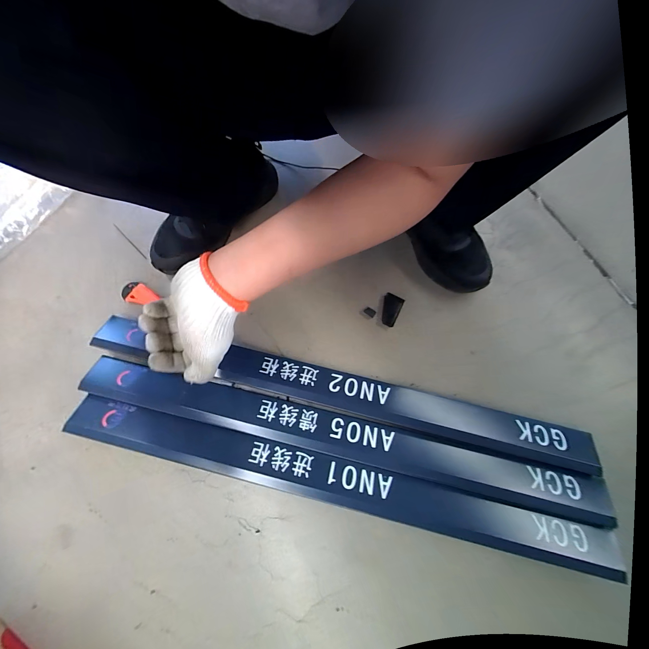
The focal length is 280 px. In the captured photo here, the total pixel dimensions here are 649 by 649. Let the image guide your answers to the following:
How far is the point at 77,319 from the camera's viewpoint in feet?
1.67

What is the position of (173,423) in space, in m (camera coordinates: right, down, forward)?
(-0.230, 0.150, 0.431)

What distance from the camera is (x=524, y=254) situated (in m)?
0.64

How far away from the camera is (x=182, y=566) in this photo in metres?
0.39

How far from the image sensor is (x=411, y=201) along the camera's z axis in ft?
0.85

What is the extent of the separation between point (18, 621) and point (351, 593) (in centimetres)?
44.1

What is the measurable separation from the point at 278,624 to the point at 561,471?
0.45 m

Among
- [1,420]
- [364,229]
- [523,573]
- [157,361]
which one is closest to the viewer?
[364,229]

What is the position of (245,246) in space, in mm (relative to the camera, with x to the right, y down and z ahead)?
(-78, -76, 276)

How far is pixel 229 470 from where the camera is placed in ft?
1.33

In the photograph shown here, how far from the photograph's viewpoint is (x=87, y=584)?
390mm

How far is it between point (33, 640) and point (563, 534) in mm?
715

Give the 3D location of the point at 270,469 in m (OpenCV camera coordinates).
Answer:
(-0.076, 0.207, 0.403)

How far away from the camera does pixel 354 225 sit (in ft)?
0.89

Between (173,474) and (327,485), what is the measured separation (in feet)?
0.77

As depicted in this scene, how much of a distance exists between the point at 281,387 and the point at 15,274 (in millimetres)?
563

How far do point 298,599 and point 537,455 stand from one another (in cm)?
39.1

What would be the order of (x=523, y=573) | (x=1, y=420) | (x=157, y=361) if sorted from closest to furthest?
1. (x=157, y=361)
2. (x=523, y=573)
3. (x=1, y=420)

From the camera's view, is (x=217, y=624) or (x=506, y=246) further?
(x=506, y=246)

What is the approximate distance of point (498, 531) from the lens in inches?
15.14

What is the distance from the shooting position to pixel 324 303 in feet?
1.69

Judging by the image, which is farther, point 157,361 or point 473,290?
point 473,290
